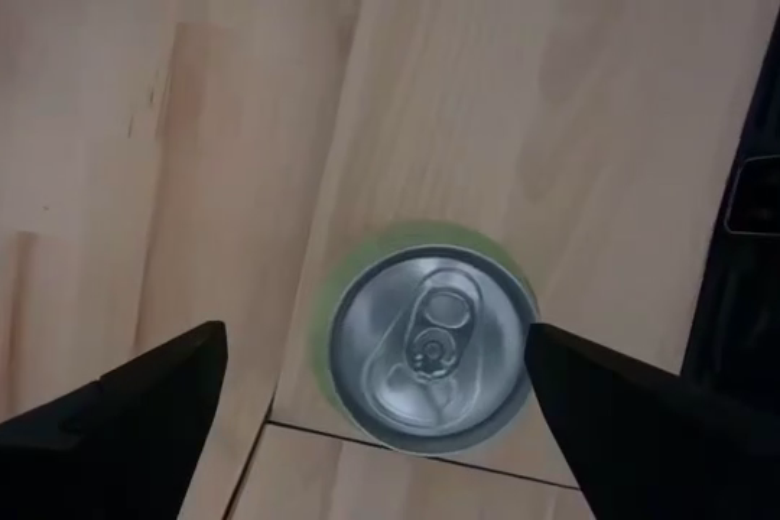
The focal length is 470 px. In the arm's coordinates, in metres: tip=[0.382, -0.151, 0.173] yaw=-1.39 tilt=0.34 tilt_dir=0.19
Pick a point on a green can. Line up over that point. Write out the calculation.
Green can: pixel (429, 354)
Going straight down, the gripper lands at: (379, 340)
Gap right in the picture ≈ 0.013 m
Gap up in the picture ≈ -0.003 m
Picture right, in the arm's axes = (cos(yaw), sin(yaw)) = (cos(-1.39), sin(-1.39)) = (0.180, -0.984)
Picture up, in the arm's axes = (-sin(yaw), cos(yaw)) = (0.984, 0.180)
Move = gap right × picture right + gap up × picture up = 0.013 × (0.180, -0.984) + (-0.003) × (0.984, 0.180) = (-0.001, -0.013) m
Target = tip + move = (0.382, -0.151) + (-0.001, -0.013) = (0.381, -0.164) m
Length of the move = √((-0.001)² + (-0.013)²) = 0.013 m
Lined up before the move (within 0.02 m)? 0.013 < 0.02, so yes
